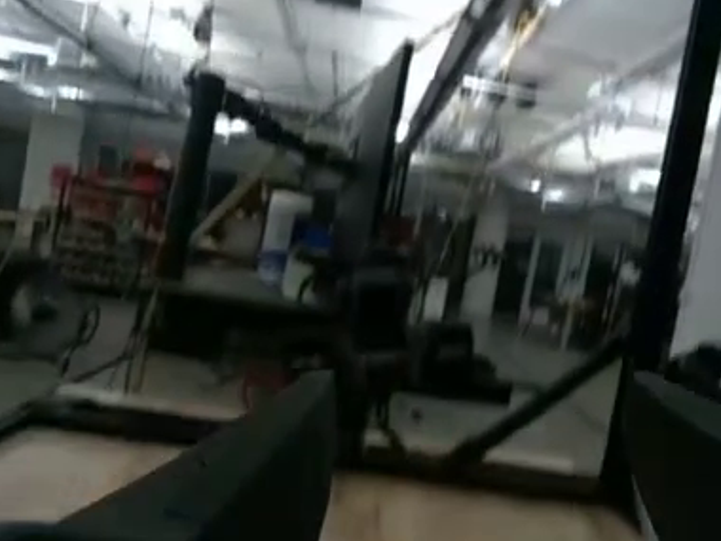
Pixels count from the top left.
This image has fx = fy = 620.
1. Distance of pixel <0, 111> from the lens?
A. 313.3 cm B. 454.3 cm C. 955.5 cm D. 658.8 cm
B
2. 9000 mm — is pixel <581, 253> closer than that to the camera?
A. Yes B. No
A
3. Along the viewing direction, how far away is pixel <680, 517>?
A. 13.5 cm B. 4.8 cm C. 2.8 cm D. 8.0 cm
D
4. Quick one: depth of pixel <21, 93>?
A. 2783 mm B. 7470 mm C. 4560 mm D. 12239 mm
C
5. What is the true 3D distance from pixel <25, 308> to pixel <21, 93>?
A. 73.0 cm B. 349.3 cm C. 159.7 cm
C
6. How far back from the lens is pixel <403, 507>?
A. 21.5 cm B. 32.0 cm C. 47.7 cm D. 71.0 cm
D
